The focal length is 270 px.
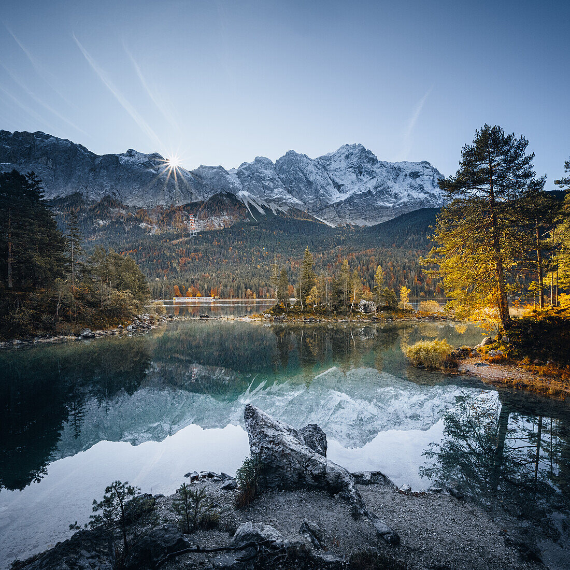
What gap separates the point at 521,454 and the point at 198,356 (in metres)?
27.1

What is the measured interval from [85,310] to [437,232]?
4959 centimetres

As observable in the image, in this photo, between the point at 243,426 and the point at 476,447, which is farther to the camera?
the point at 243,426

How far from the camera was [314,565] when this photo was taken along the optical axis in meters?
4.39

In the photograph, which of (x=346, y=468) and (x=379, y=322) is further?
(x=379, y=322)

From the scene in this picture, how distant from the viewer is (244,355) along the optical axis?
30.2 metres

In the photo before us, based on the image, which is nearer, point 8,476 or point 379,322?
point 8,476

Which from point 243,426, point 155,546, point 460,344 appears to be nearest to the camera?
point 155,546

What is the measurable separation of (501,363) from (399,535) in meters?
19.0

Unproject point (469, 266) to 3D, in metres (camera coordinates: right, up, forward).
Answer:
(14.34, 1.47, 21.00)

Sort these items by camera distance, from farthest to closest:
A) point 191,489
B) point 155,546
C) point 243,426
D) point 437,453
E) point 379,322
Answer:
point 379,322, point 243,426, point 437,453, point 191,489, point 155,546

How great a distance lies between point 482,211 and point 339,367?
652 inches

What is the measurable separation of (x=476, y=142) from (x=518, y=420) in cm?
1845

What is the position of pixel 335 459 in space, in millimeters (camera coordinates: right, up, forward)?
(1877, -6479, 10055)

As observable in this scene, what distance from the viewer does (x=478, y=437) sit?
1092 cm

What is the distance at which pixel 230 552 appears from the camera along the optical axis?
456 cm

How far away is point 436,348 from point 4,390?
3086 cm

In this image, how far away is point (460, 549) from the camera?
5316mm

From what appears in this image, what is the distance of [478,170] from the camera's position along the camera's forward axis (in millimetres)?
19891

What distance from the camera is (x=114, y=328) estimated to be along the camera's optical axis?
1836 inches

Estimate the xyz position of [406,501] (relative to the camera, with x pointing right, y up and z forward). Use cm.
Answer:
(320, -570, 713)

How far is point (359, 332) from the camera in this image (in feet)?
153

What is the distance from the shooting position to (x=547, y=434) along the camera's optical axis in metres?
10.6
